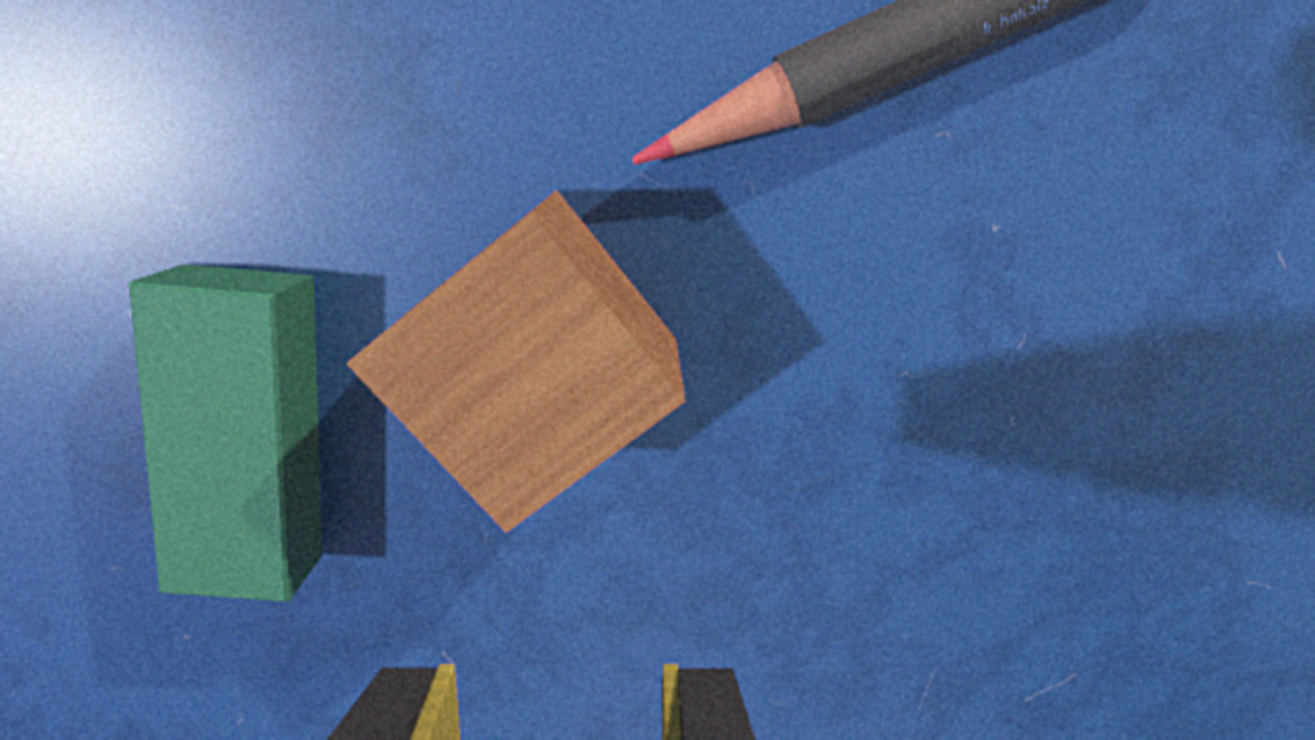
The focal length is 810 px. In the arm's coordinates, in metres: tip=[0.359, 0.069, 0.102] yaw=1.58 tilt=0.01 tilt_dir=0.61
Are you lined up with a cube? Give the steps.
Cube: pixel (527, 364)
Spot straight below the gripper: (604, 399)
Error right in the picture ≈ -0.012 m
Error up in the picture ≈ 0.023 m
Picture right, in the arm's axes = (cos(yaw), sin(yaw)) = (cos(1.58), sin(1.58)) = (-0.009, 1.000)
Picture up, in the arm's axes = (-sin(yaw), cos(yaw)) = (-1.000, -0.009)
Move = error right × picture right + error up × picture up = -0.012 × (-0.009, 1.000) + 0.023 × (-1.000, -0.009) = (-0.023, -0.012) m
Target = tip + move = (0.359, 0.069) + (-0.023, -0.012) = (0.336, 0.057) m
Length of the move = √((-0.023)² + (-0.012)²) = 0.026 m
Lined up (within 0.02 m)? 0.026 ≥ 0.02, so no
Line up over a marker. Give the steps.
Marker: pixel (853, 66)
Spot straight below the gripper: (604, 399)
Error right in the picture ≈ 0.054 m
Error up in the picture ≈ 0.080 m
Picture right, in the arm's axes = (cos(yaw), sin(yaw)) = (cos(1.58), sin(1.58)) = (-0.009, 1.000)
Picture up, in the arm's axes = (-sin(yaw), cos(yaw)) = (-1.000, -0.009)
Move = error right × picture right + error up × picture up = 0.054 × (-0.009, 1.000) + 0.080 × (-1.000, -0.009) = (-0.080, 0.053) m
Target = tip + move = (0.359, 0.069) + (-0.080, 0.053) = (0.279, 0.122) m
Length of the move = √((-0.080)² + 0.053²) = 0.096 m
Already lined up (within 0.02 m)? 0.096 ≥ 0.02, so no
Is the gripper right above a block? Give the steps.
Block: pixel (231, 428)
Spot straight below the gripper: (604, 399)
Error right in the picture ≈ -0.083 m
Error up in the picture ≈ 0.002 m
Picture right, in the arm's axes = (cos(yaw), sin(yaw)) = (cos(1.58), sin(1.58)) = (-0.009, 1.000)
Picture up, in the arm's axes = (-sin(yaw), cos(yaw)) = (-1.000, -0.009)
Move = error right × picture right + error up × picture up = -0.083 × (-0.009, 1.000) + 0.002 × (-1.000, -0.009) = (-0.001, -0.083) m
Target = tip + move = (0.359, 0.069) + (-0.001, -0.083) = (0.358, -0.014) m
Length of the move = √((-0.001)² + (-0.083)²) = 0.083 m
Lined up (within 0.02 m)? 0.083 ≥ 0.02, so no
